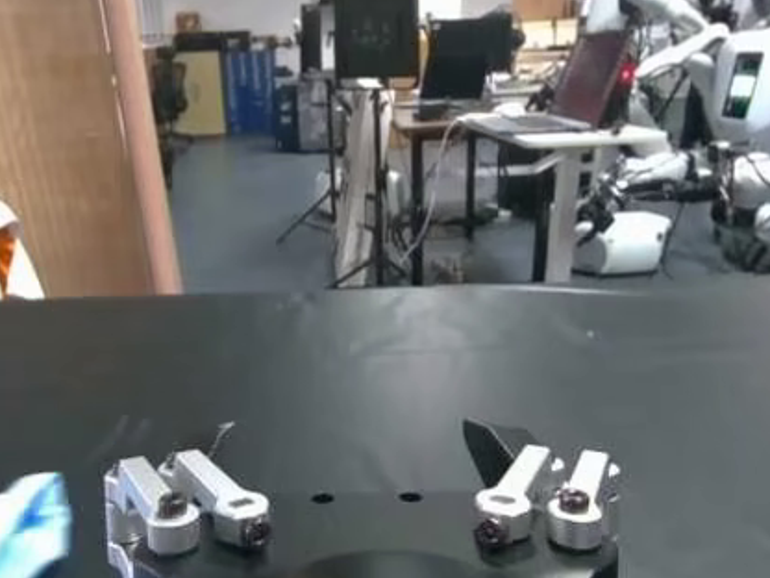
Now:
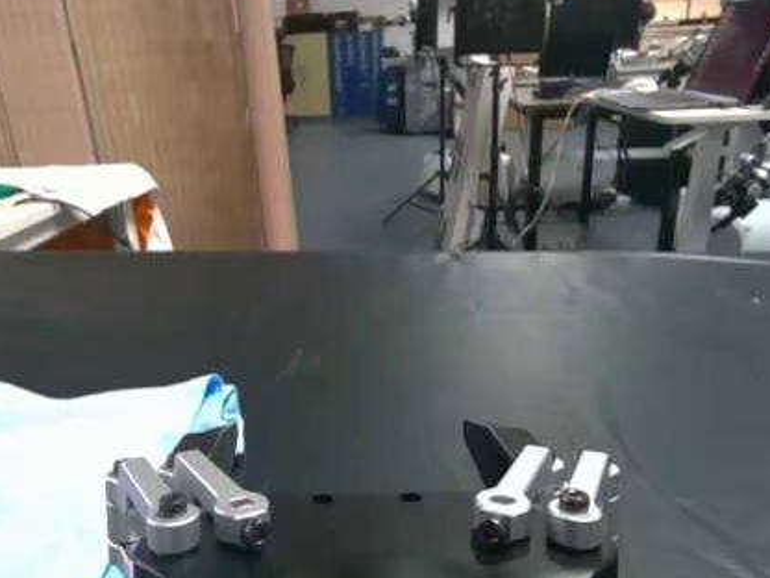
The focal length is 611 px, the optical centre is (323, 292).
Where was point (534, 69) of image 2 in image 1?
[416, 91]
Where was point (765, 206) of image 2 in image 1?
[623, 220]
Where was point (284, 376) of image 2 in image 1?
[101, 452]
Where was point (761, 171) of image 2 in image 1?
[615, 190]
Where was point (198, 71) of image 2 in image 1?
[67, 93]
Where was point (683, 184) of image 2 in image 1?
[552, 201]
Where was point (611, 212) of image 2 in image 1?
[494, 226]
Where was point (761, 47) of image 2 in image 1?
[607, 77]
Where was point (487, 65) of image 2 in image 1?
[368, 88]
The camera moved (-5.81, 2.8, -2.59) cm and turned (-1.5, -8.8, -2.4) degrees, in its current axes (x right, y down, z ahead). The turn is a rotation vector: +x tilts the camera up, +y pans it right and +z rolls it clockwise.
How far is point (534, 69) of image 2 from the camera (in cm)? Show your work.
In image 1: (416, 91)
Lens distortion: small
Without the rotation = (416, 91) rotated by (1.5, 8.8, 2.4) degrees = (526, 71)
Shift in x = 526 − 534 = -8 px, too small to triangulate
Depth ≈ 292.3 cm
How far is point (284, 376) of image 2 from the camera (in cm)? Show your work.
In image 1: (101, 452)
Lens distortion: small
Without the rotation = (101, 452) rotated by (1.5, 8.8, 2.4) degrees = (198, 422)
Shift in x = 198 − 284 = -86 px
Pixels from centre = 198 − 323 = -125 px
Depth = (focal length × move right − pixels from centre × move ahead) ÷ shift = (611 × (-5.81) − (-125) × (-2.59)) ÷ (-86) = (-3549.91 − 323.75) ÷ (-86) = -3873.66 ÷ (-86) = 45.0 cm
